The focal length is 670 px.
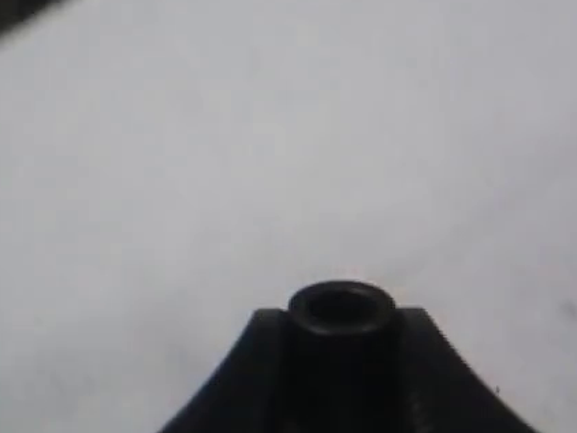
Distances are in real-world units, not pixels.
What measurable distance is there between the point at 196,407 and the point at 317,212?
0.336m

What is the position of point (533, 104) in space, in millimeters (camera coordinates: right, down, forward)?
(154, -70, 406)

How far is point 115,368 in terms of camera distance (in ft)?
1.349

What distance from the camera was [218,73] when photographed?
516mm

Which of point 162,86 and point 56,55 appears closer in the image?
point 162,86

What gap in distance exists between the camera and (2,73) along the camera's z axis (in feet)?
1.989

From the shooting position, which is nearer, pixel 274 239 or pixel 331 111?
pixel 274 239

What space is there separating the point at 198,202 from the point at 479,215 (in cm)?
18.6

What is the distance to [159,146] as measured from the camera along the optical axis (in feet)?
1.626

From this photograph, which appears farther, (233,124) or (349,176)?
(233,124)

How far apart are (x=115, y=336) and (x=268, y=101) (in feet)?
0.620

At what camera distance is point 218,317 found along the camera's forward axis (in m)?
0.405

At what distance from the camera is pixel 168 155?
48.7cm

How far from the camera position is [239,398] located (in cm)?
8.7

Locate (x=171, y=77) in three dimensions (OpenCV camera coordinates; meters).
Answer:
(-0.092, -0.110, 0.531)

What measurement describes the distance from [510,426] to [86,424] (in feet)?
1.182

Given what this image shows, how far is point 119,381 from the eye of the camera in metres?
0.405
